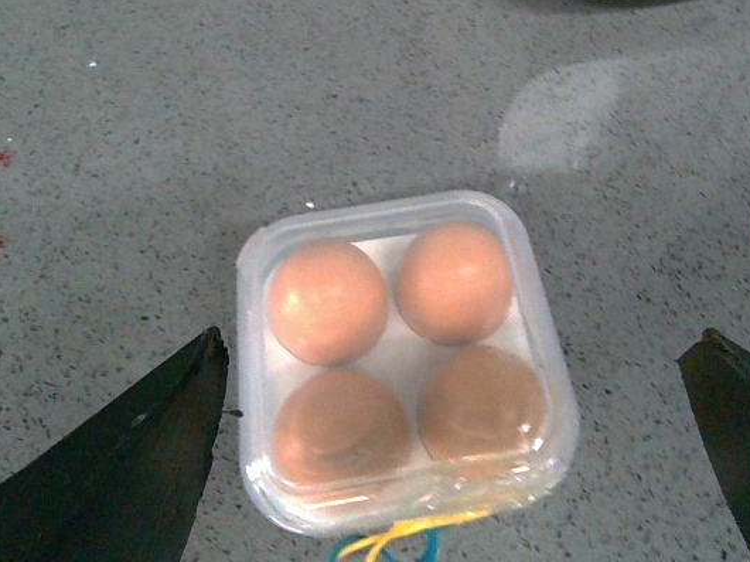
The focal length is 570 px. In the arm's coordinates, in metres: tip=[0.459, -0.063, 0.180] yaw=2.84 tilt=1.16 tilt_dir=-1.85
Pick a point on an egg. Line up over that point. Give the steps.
Egg: at (329, 300)
Spot straight below the gripper: (441, 463)
Offset right in the image ~ -0.035 m
Offset up in the image ~ 0.046 m
Image right, in the arm's axes = (cos(yaw), sin(yaw)) = (cos(2.84), sin(2.84)) = (-0.955, 0.297)
Image up, in the arm's axes = (-sin(yaw), cos(yaw)) = (-0.297, -0.955)
Move = offset right * image right + offset up * image up = -0.035 * (-0.955, 0.297) + 0.046 * (-0.297, -0.955) = (0.020, -0.054) m
Goal = tip + move = (0.459, -0.063) + (0.020, -0.054) = (0.479, -0.117) m
Length of the move = sqrt(0.020**2 + (-0.054)**2) = 0.058 m
Lined up before moving (within 0.02 m)? 0.058 >= 0.02, so no
